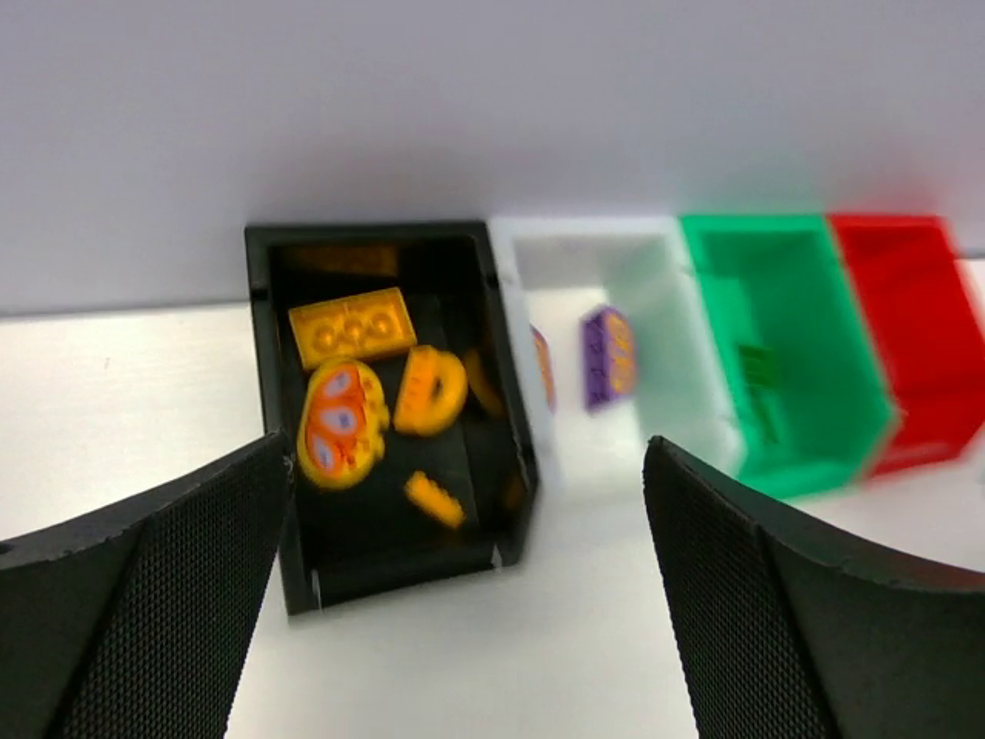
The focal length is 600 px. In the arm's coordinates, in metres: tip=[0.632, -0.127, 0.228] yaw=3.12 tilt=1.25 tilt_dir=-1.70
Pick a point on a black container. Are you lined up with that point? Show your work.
Black container: at (354, 542)
Going straight down, the gripper lands at: (367, 525)
Gap right in the picture ≈ -0.006 m
Gap up in the picture ≈ -0.009 m
Picture right, in the arm's axes = (cos(yaw), sin(yaw)) = (cos(3.12), sin(3.12)) = (-1.000, 0.022)
Picture up, in the arm's axes = (-sin(yaw), cos(yaw)) = (-0.022, -1.000)
Move = gap right × picture right + gap up × picture up = -0.006 × (-1.000, 0.022) + (-0.009) × (-0.022, -1.000) = (0.006, 0.009) m
Target = tip + move = (0.632, -0.127) + (0.006, 0.009) = (0.638, -0.118) m
Distance to move = √(0.006² + 0.009²) = 0.011 m
Lined up (within 0.02 m)? 0.011 < 0.02, so yes
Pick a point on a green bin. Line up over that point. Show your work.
Green bin: at (816, 411)
Going straight down, the gripper lands at: (367, 525)
Gap right in the picture ≈ 0.293 m
Gap up in the picture ≈ 0.084 m
Picture right, in the arm's axes = (cos(yaw), sin(yaw)) = (cos(3.12), sin(3.12)) = (-1.000, 0.022)
Picture up, in the arm's axes = (-sin(yaw), cos(yaw)) = (-0.022, -1.000)
Move = gap right × picture right + gap up × picture up = 0.293 × (-1.000, 0.022) + 0.084 × (-0.022, -1.000) = (-0.295, -0.078) m
Target = tip + move = (0.632, -0.127) + (-0.295, -0.078) = (0.337, -0.205) m
Distance to move = √((-0.295)² + (-0.078)²) = 0.305 m
Already lined up (within 0.02 m)? 0.305 ≥ 0.02, so no
